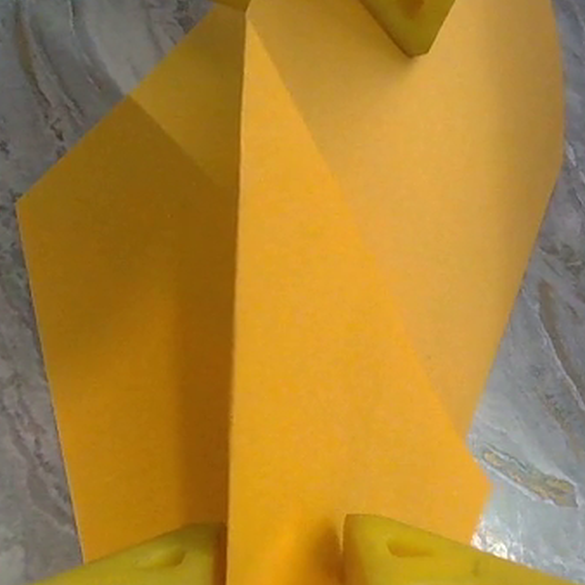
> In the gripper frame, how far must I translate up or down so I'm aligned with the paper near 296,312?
up by 33 mm
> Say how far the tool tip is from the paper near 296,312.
~34 mm
